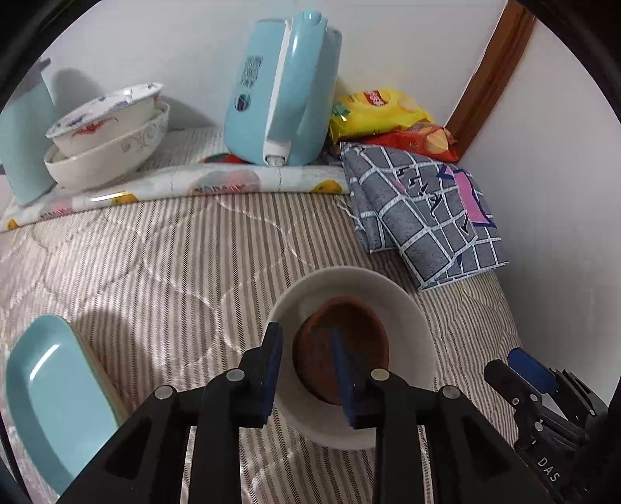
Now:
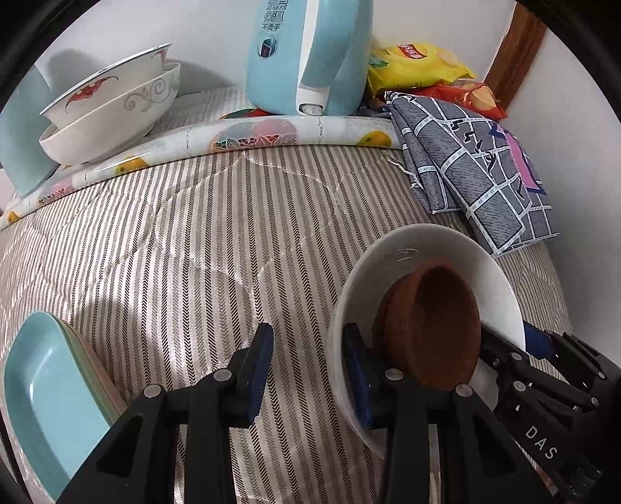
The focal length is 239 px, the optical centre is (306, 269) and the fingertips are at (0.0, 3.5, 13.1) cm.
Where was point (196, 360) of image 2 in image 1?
[173, 362]
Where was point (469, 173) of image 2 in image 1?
[402, 218]
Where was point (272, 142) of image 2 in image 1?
[239, 190]
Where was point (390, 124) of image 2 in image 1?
[342, 173]
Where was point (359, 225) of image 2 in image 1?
[304, 263]
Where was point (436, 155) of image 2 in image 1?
[375, 202]
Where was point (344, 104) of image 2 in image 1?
[303, 155]
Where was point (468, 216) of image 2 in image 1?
[401, 254]
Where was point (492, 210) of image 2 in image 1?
[421, 249]
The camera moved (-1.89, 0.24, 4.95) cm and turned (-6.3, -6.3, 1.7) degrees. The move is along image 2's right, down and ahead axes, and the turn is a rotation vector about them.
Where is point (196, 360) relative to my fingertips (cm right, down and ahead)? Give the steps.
Match in image 1: (173, 362)
Lens distortion: too large to triangulate
Depth by eye ≈ 12.4 cm
Right of the camera ≈ -6.6 cm
Down from the camera ≈ 5.4 cm
Offset = (right, down, depth) − fingertips = (-6.6, 5.4, 12.4) − (0.0, 3.5, 13.1) = (-6.6, 1.9, -0.7) cm
Between the fingers? no
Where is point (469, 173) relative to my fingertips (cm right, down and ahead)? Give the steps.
Match in image 1: (402, 218)
Lens distortion: too large to triangulate
Depth by eye ≈ 15.3 cm
Right of the camera ≈ 13.6 cm
Down from the camera ≈ -8.0 cm
Offset = (right, down, depth) − fingertips = (13.6, -8.0, 15.3) − (0.0, 3.5, 13.1) = (13.6, -11.5, 2.2) cm
Between the fingers? no
